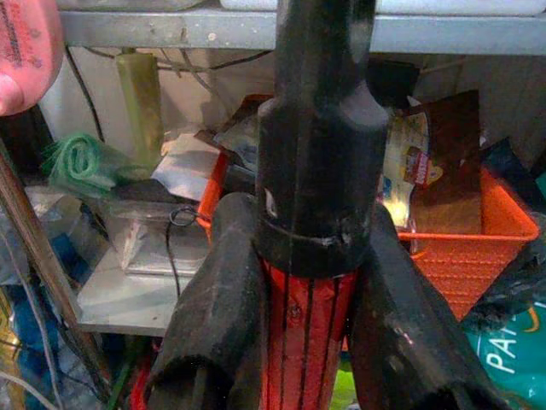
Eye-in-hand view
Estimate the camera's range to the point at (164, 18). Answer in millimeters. About 225 mm.
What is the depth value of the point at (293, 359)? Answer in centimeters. That's 8.0 cm.
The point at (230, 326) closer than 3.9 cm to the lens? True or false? false
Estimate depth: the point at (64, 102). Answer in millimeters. It's about 653 mm away.
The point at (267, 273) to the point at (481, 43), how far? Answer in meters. About 0.244 m, straight-line.
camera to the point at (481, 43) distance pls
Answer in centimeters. Approximately 22.9 cm.
